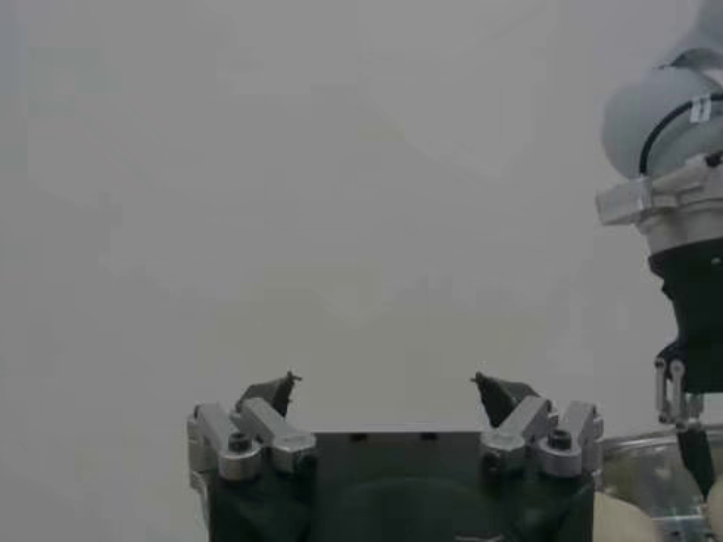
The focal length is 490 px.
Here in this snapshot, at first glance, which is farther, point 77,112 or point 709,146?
point 77,112

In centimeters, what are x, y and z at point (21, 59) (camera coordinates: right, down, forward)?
(-37.5, -23.2, 52.7)

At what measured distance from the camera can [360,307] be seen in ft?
1.87

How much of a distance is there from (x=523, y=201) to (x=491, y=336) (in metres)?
0.18

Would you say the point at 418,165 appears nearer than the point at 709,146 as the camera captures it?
No

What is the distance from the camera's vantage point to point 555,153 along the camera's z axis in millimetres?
620

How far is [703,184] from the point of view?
0.33 meters

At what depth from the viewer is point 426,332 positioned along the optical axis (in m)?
0.59

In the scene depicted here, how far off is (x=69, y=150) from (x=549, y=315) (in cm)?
60.4

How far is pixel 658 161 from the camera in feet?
1.14

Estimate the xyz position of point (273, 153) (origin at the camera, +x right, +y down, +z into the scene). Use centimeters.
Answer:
(-10.3, -13.6, 56.6)

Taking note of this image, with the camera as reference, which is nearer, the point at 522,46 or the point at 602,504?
the point at 602,504

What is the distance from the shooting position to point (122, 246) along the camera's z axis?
53.1cm

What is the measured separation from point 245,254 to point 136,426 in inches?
8.61

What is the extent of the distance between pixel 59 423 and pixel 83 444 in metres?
0.03

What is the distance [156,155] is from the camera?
0.55m

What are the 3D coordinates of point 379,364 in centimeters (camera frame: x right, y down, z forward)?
(2.1, 11.0, 57.3)

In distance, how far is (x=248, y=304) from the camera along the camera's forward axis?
54.4 centimetres

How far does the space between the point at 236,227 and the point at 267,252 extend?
0.04m

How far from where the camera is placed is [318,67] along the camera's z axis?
0.58 m

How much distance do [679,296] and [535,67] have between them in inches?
15.31
